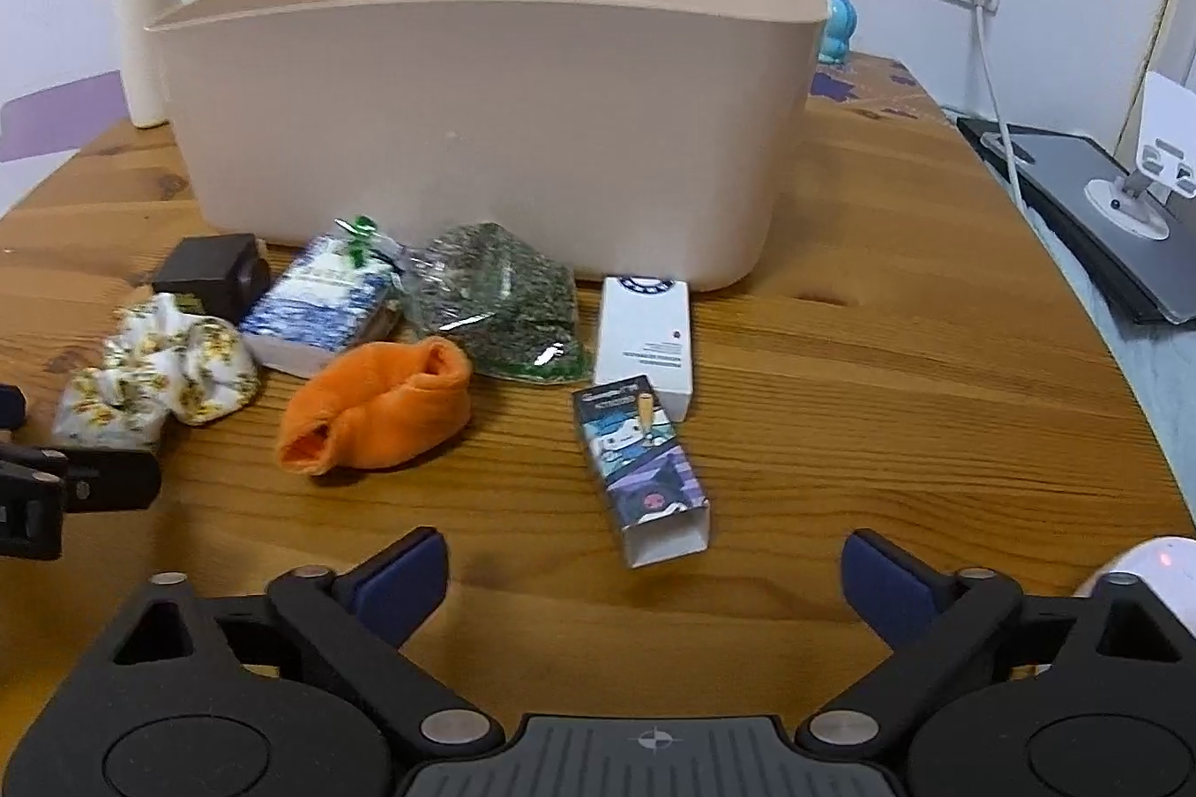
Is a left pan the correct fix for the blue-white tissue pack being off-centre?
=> Yes.
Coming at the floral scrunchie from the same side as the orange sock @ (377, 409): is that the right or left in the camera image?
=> Right.
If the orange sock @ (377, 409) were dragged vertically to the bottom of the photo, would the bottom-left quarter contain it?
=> Yes.
